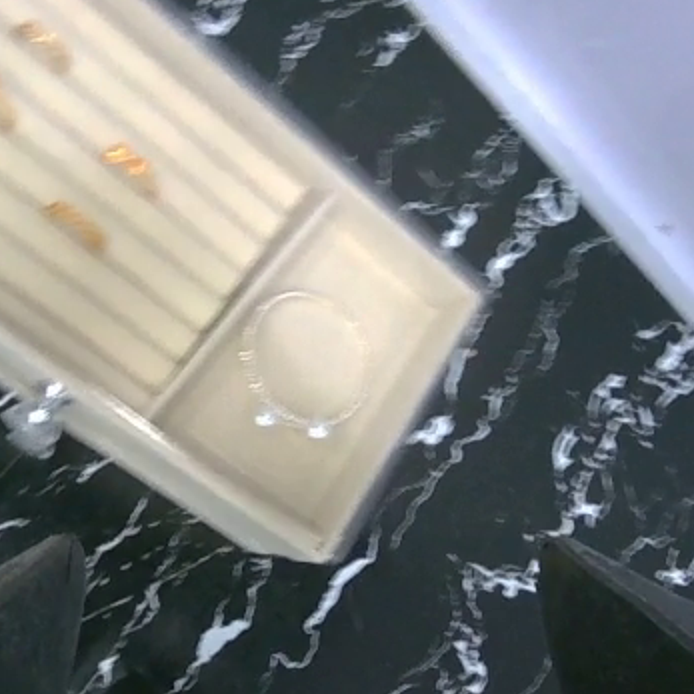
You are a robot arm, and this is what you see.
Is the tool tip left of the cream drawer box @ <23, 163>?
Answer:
no
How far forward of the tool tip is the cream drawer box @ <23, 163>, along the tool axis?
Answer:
About 6.9 in.
